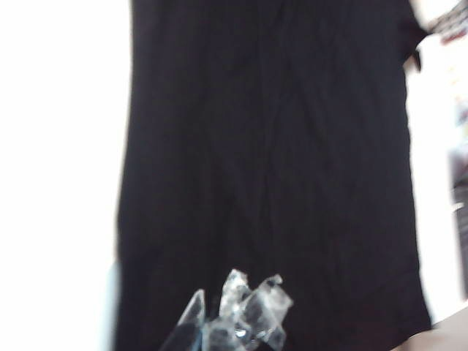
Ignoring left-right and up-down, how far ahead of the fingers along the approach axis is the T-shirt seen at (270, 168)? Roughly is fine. 17 centimeters
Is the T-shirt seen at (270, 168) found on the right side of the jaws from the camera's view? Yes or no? yes
